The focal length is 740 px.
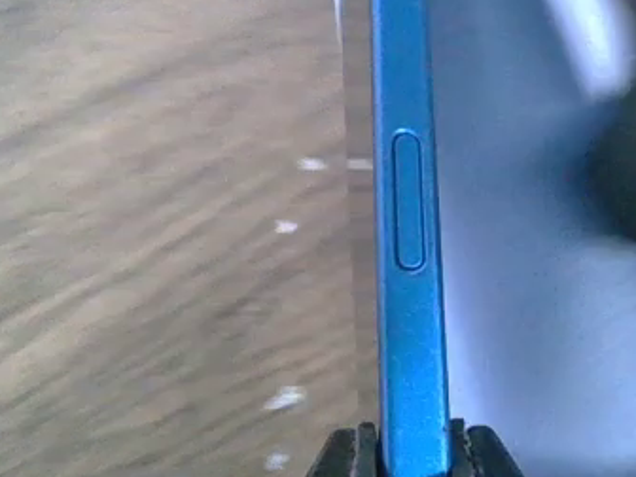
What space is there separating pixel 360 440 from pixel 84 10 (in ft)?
0.842

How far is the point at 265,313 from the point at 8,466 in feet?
0.283

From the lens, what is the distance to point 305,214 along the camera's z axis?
0.238 meters

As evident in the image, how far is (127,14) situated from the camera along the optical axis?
0.290 metres

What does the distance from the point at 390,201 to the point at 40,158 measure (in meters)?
0.215

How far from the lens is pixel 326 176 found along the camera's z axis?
24.1 cm

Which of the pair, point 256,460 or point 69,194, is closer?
point 256,460

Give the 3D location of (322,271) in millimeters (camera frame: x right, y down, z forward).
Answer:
(2, 10, 229)

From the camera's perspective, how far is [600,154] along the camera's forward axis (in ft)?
0.333

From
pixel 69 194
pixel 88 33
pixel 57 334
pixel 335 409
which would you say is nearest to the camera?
pixel 335 409

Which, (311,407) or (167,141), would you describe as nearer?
(311,407)

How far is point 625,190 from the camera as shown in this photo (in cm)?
10.1

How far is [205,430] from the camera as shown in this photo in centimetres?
22.0

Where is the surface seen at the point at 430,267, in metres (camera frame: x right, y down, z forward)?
(0.013, 0.003, 0.084)

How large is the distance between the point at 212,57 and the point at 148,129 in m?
0.035

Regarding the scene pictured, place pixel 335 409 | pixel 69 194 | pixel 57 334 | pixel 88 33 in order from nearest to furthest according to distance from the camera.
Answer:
pixel 335 409, pixel 57 334, pixel 69 194, pixel 88 33

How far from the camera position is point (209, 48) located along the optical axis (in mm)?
274

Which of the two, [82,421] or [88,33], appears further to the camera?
[88,33]

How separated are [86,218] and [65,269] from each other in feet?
0.060

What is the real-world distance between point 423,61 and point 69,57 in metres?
0.228

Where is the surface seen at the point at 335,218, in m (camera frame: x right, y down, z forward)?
(0.006, -0.006, 0.235)

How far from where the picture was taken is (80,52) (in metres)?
0.288

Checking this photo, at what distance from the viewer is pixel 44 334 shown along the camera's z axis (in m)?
0.244
